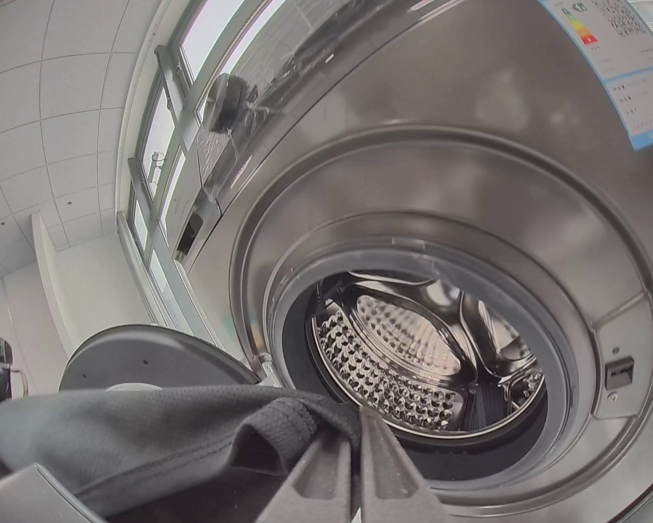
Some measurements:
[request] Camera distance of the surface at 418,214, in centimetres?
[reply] Maybe 13.7 centimetres.
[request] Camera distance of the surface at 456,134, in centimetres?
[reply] Maybe 10.4 centimetres.
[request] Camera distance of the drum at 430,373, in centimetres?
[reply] Maybe 43.5 centimetres.
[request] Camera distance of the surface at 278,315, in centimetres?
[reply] Maybe 24.7 centimetres.
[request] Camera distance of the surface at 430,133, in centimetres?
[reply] Maybe 11.2 centimetres.
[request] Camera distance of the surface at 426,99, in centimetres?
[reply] Maybe 10.6 centimetres.
